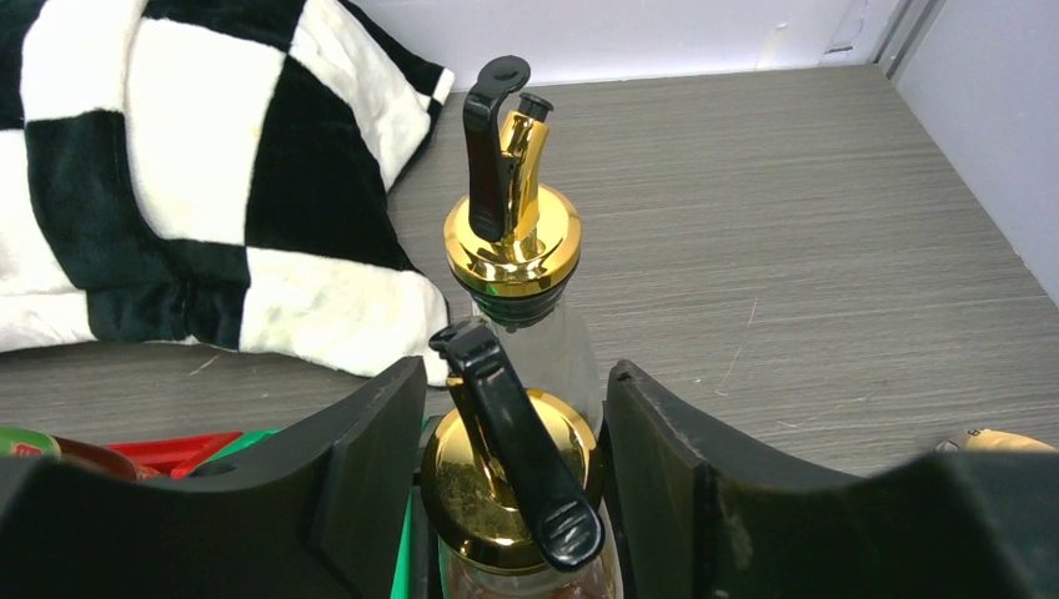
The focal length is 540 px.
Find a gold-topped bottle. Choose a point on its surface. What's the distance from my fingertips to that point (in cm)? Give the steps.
Where the fingertips would meet: pixel (511, 372), depth ~ 14.9 cm
Gold-topped bottle: pixel (512, 224), depth ~ 12.2 cm
Forward = object depth - fingertip depth = 12.2 - 14.9 = -2.7 cm
Right of the fingertips ~ 0.1 cm
Down from the fingertips ~ -3.7 cm
Straight-line distance = sqrt(forward**2 + right**2 + down**2) = sqrt((-2.7)**2 + 0.1**2 + (-3.7)**2) = 4.6 cm
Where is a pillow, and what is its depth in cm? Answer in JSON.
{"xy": [219, 121], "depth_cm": 33.6}
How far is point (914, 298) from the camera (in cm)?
42.9
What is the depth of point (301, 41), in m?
0.411
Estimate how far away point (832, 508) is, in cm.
4.4
